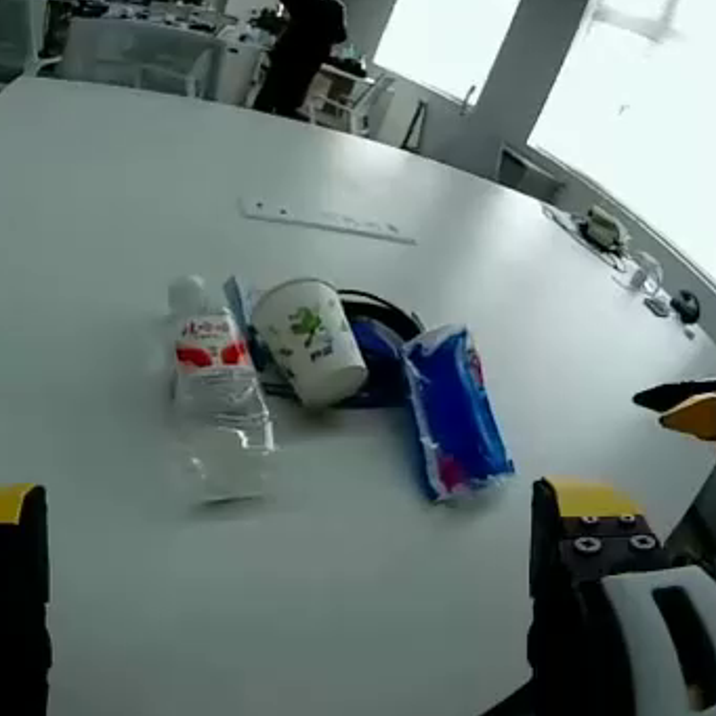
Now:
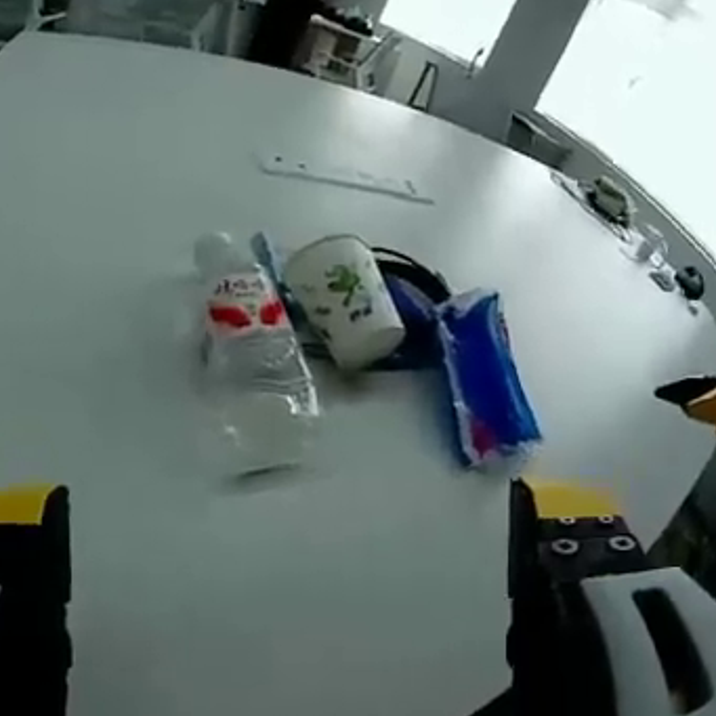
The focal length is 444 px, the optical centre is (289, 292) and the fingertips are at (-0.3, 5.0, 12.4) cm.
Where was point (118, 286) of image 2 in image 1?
[99, 325]
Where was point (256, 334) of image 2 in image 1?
[219, 373]
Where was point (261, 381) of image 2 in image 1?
[222, 417]
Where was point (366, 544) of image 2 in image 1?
[327, 573]
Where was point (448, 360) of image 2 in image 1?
[414, 396]
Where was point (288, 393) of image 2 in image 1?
[244, 429]
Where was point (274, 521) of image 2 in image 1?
[235, 548]
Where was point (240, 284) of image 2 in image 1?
[205, 326]
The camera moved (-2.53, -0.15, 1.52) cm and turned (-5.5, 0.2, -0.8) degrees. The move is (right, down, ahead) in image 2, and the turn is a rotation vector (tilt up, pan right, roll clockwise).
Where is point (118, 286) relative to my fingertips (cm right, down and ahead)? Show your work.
Match in image 1: (99, 325)
Lens distortion: too large to triangulate
Depth by eye ~ 31.3 cm
Right of the camera ~ -12.7 cm
Down from the camera ~ -0.5 cm
From the fingertips = (right, down, depth) - fingertips = (-12.7, -0.5, 31.3) - (-0.3, 5.0, 12.4) = (-12.4, -5.5, 18.9) cm
If I closed now, would that point be between the fingertips? no
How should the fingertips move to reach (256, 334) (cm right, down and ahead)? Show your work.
Match in image 1: (219, 373)
Lens distortion: small
With the camera's turn undone = (219, 373) rotated by (5.5, -0.2, 0.8) degrees = (217, 329)
Disparity in x = 217 - 256 = -39 px
Pixels from centre = 217 - 289 = -72 px
Depth = (focal length * move right - pixels from centre * move ahead) / disparity = (444 * (-2.53) - (-72) * 1.52) / (-39) = (-1123.32 - (-109.44)) / (-39) = -1013.88 / (-39) = 26.0 cm
Right of the camera = (x - centre x) * depth / focal length = (256 - 289) * 26.0 / 444 = -1.9 cm
Down from the camera = (y - centre y) * depth / focal length = (334 - 292) * 26.0 / 444 = 2.5 cm
From the fingertips = (right, down, depth) - fingertips = (-1.9, 2.5, 26.0) - (-0.3, 5.0, 12.4) = (-1.6, -2.5, 13.6) cm
If I closed now, would that point be between the fingertips? no
